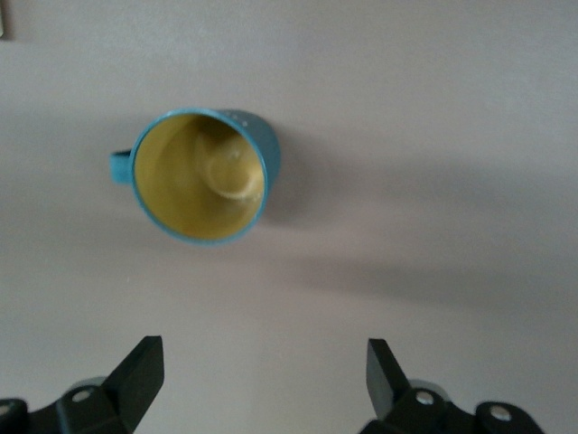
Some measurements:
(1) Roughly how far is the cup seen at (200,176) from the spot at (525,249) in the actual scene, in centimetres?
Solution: 28.5 cm
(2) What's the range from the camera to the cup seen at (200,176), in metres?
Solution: 0.298 m
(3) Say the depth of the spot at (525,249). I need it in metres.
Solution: 0.298 m
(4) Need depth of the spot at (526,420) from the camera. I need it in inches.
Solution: 3.7 in
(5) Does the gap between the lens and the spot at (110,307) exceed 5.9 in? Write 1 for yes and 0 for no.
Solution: 1
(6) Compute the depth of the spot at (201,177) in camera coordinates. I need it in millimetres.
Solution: 299 mm
